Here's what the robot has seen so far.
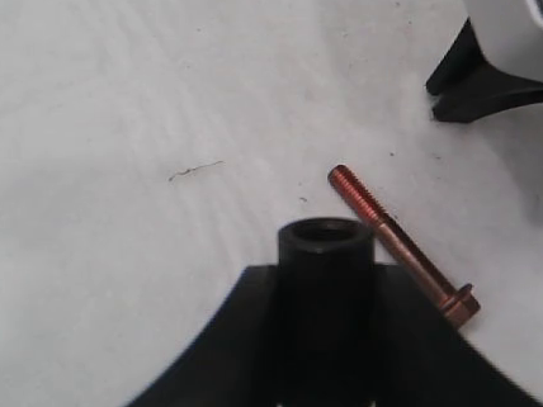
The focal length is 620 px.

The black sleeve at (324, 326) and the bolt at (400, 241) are 128 millimeters apart.
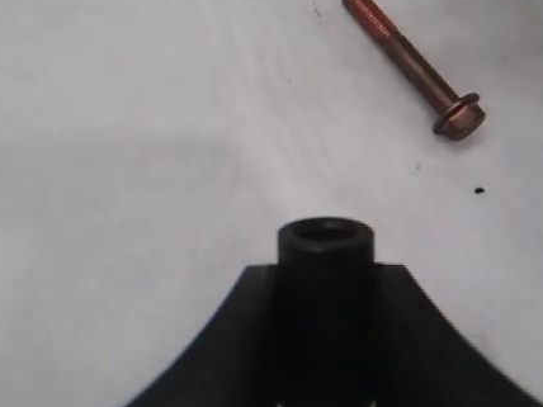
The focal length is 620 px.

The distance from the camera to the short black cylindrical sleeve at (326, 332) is 106 millimeters.
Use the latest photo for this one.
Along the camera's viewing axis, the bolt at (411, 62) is 219 millimeters out.
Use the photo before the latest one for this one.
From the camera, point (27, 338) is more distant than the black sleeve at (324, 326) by 100 millimeters.
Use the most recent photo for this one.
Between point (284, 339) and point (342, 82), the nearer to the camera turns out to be point (284, 339).
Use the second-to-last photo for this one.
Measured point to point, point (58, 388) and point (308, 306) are 124 millimeters apart.
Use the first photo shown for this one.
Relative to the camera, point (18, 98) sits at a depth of 242 millimeters.
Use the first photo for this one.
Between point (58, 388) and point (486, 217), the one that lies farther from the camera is point (486, 217).
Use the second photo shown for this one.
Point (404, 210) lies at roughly 206 millimeters from the camera.
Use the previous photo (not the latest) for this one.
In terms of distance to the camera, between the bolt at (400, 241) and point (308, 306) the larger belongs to the bolt at (400, 241).
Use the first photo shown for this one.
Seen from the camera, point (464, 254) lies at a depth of 241 millimeters.
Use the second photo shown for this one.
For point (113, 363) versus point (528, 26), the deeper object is point (528, 26).
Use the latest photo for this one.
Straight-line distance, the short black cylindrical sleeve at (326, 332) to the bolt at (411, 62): 140 millimeters.
